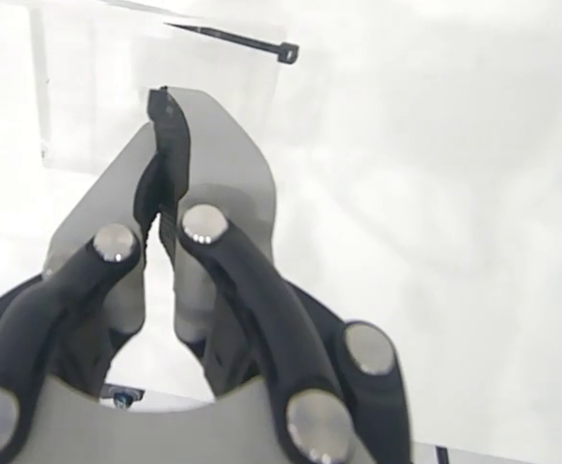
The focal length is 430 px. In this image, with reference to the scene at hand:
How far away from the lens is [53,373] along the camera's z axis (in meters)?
0.07

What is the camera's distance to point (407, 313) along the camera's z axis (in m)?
0.24

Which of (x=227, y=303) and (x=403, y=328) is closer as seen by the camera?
(x=227, y=303)

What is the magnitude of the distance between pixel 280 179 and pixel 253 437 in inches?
5.04

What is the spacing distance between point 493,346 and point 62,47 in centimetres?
24.5

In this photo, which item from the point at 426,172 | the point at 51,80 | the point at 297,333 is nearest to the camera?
the point at 297,333

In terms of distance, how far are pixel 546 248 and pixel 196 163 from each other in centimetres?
16.9

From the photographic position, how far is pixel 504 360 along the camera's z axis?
263 millimetres

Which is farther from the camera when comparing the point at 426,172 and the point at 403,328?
the point at 403,328

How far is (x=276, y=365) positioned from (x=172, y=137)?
6.2cm

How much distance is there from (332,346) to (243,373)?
1.6cm

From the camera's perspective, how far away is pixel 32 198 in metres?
0.19

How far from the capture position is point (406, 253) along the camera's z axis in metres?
0.21

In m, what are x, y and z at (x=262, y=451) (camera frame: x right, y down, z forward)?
(-0.004, 0.027, 0.066)

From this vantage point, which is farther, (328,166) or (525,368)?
(525,368)

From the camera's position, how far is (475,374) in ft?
0.89

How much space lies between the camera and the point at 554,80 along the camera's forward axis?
0.16 meters

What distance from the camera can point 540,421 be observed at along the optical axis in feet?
0.98

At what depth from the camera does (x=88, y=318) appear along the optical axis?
0.08m

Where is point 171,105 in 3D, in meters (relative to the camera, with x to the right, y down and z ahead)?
(-0.030, -0.035, 0.111)

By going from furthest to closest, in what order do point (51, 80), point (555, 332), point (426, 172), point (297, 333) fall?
point (555, 332), point (426, 172), point (51, 80), point (297, 333)

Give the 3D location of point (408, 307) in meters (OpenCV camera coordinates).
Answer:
(0.057, 0.031, 0.238)
